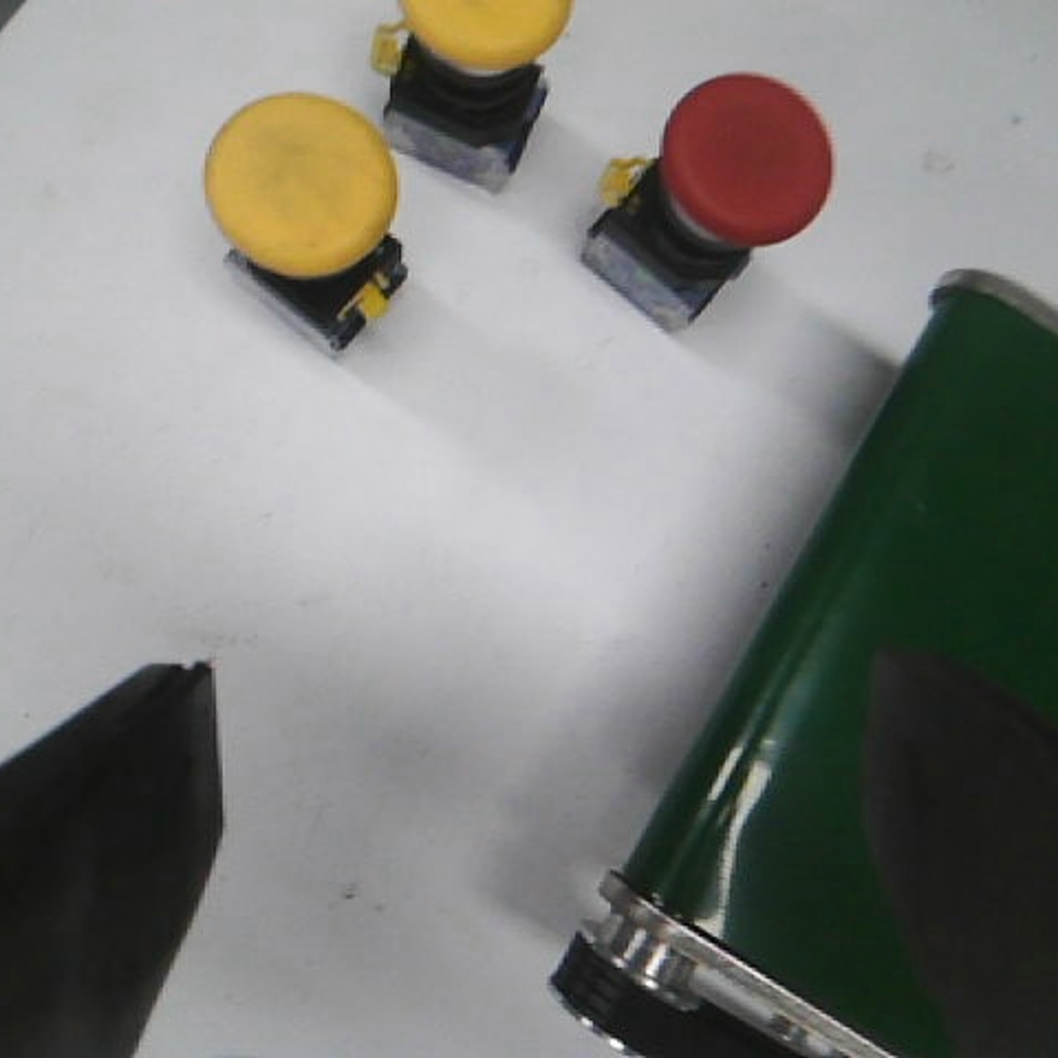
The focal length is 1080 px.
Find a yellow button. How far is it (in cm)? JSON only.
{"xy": [303, 175], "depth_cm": 21.8}
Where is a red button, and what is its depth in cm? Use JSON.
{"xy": [748, 155], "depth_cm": 23.1}
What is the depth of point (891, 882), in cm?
10.7
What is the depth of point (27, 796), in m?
0.080
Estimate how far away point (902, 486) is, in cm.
23.2
